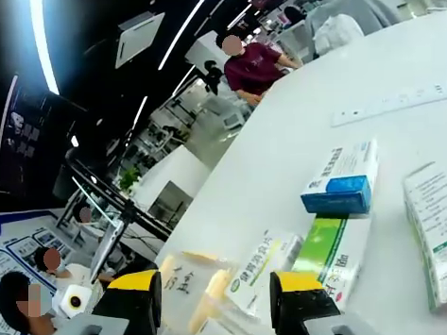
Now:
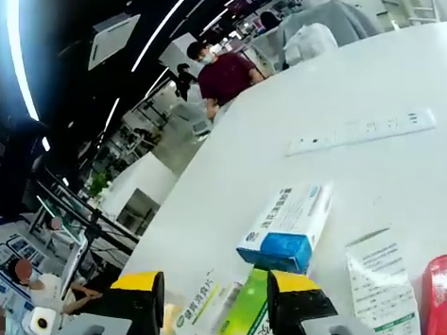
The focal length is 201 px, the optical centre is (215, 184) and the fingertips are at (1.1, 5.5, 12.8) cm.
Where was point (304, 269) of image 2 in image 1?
[367, 208]
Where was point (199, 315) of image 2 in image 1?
[259, 275]
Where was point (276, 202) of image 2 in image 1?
[330, 158]
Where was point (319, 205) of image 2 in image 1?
[371, 154]
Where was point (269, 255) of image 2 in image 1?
[335, 195]
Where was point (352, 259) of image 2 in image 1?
[410, 187]
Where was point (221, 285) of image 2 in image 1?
[283, 240]
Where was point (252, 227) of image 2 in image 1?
[312, 179]
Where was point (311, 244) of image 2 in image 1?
[370, 185]
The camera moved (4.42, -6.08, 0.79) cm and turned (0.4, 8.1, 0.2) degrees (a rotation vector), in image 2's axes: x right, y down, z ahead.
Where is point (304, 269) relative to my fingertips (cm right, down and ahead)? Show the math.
Same point in image 1: (367, 208)
Lens distortion: too large to triangulate
Estimated depth ≈ 17.9 cm
Right of the camera ≈ 9.3 cm
Down from the camera ≈ 8.8 cm
Offset = (right, down, depth) − fingertips = (9.3, 8.8, 17.9) − (1.1, 5.5, 12.8) = (8.2, 3.3, 5.1) cm
Would closing now pinch that exact spot? no
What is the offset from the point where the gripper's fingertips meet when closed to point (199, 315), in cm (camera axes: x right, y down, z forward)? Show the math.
Same point in image 1: (259, 275)
Lens distortion: too large to triangulate
Estimated depth ≈ 22.9 cm
Right of the camera ≈ -2.1 cm
Down from the camera ≈ 17.8 cm
Offset = (right, down, depth) − fingertips = (-2.1, 17.8, 22.9) − (1.1, 5.5, 12.8) = (-3.2, 12.3, 10.1) cm
Would closing now pinch that exact spot? no
